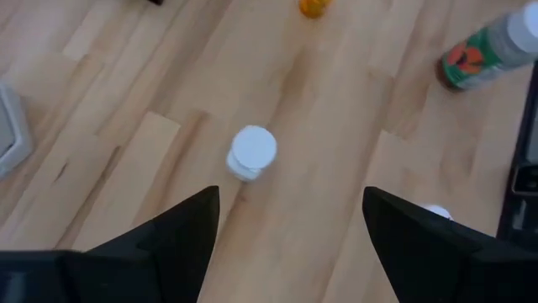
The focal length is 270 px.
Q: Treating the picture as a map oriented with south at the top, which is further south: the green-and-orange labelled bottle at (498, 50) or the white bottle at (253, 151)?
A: the green-and-orange labelled bottle
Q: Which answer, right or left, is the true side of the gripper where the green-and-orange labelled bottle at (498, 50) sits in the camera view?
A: right
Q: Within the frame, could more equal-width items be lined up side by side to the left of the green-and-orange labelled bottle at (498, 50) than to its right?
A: yes
